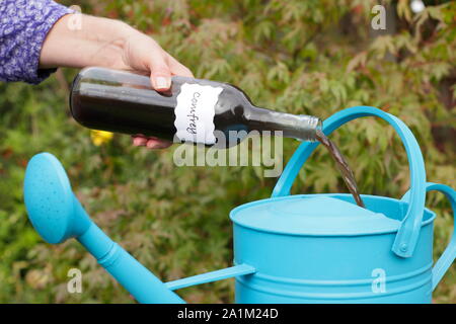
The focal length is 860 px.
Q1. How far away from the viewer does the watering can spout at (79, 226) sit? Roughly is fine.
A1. I'd say 85 cm.

